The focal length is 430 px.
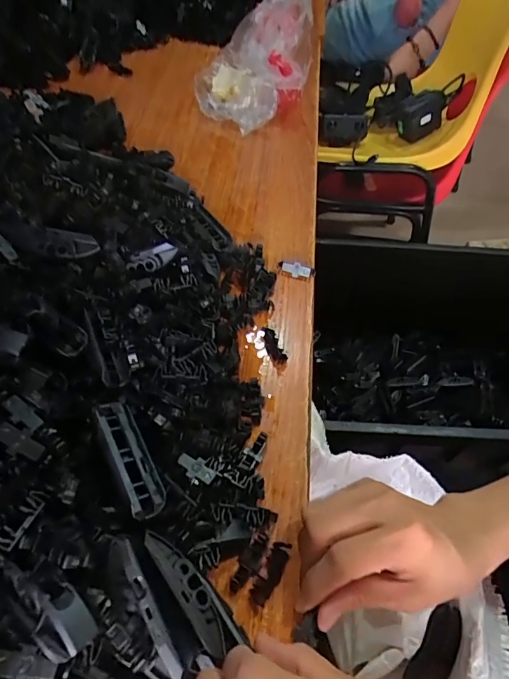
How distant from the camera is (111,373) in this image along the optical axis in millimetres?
288

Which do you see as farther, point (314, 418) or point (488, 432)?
point (488, 432)

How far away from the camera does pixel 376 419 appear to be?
0.828 metres

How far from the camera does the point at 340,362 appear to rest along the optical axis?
92.4 cm

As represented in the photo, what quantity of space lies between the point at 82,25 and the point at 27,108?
13.83 inches

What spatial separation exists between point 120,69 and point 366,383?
2.294 feet

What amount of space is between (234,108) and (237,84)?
0.117 feet

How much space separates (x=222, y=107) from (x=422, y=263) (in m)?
0.546

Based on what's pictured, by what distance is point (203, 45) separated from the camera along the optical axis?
69.5cm

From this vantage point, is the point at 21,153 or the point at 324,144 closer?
the point at 21,153

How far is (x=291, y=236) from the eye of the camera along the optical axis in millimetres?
430

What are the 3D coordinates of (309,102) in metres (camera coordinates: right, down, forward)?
(0.074, -0.321, 0.583)

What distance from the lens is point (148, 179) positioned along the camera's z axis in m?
0.427

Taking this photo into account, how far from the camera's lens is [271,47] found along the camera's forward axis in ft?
1.813

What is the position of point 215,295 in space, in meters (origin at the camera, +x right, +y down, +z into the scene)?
(-0.033, -0.037, 0.367)

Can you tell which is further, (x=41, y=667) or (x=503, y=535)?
(x=503, y=535)

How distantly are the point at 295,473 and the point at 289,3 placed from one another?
55.6 centimetres

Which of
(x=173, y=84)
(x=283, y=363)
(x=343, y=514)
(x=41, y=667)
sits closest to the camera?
(x=41, y=667)

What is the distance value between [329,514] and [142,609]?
4.27 inches

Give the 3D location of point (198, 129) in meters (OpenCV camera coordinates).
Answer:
(-0.072, -0.269, 0.552)

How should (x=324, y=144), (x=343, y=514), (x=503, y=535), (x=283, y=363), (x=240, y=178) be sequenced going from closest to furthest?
(x=343, y=514) < (x=503, y=535) < (x=283, y=363) < (x=240, y=178) < (x=324, y=144)

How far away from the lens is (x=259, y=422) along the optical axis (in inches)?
12.22

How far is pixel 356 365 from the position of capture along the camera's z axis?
92.0 centimetres
